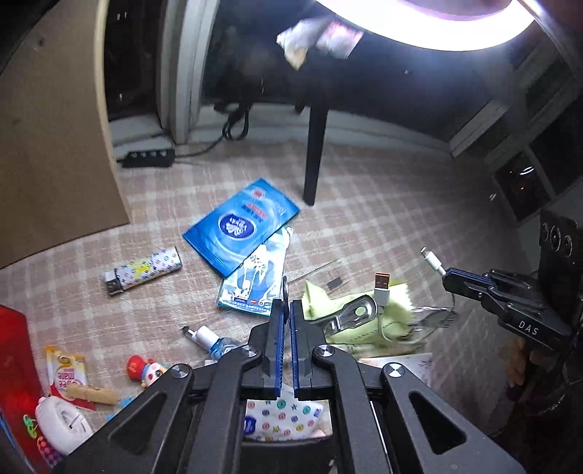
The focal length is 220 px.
How far does the spot at pixel (298, 63) lie from the point of view of this shot? Use m.
About 0.157 m.
How far does the spot at pixel (164, 81) lie from the point of view of this shot? Use m.
About 0.172 m.
How far does the spot at pixel (427, 304) lie from the point of view of this shot? Use m.
About 0.290 m.
